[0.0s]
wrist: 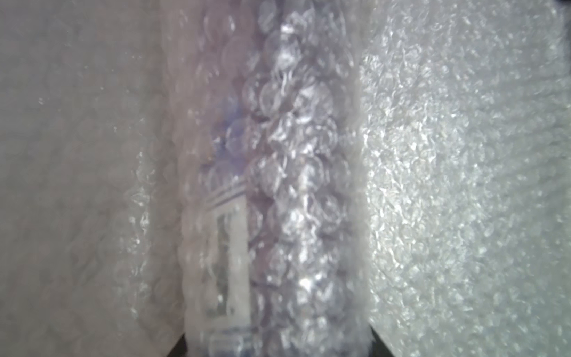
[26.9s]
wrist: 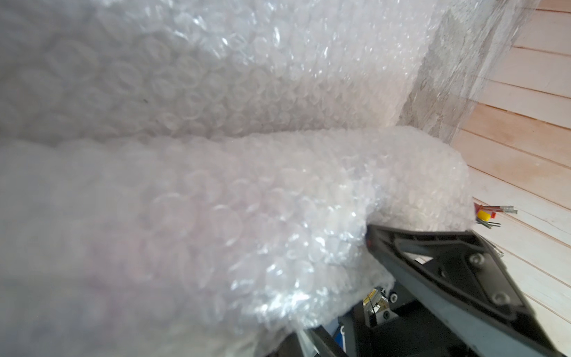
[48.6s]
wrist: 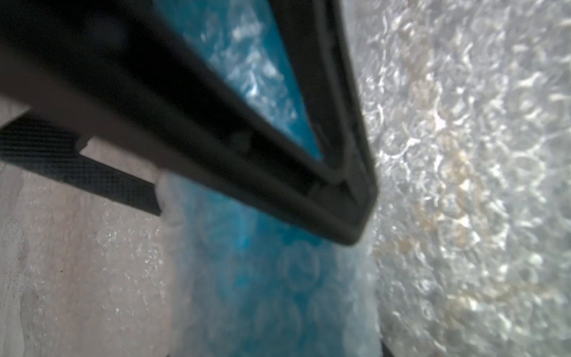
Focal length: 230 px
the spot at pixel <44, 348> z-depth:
16.6 centimeters.
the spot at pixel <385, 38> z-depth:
9.2 centimeters.
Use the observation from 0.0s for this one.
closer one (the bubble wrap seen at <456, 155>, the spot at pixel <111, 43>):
The spot at pixel <111, 43>.
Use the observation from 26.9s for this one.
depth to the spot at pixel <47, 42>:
5.4 centimeters.
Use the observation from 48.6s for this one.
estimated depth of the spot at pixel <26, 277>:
17.4 centimeters.
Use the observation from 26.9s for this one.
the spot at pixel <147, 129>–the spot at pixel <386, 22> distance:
14.5 centimeters.
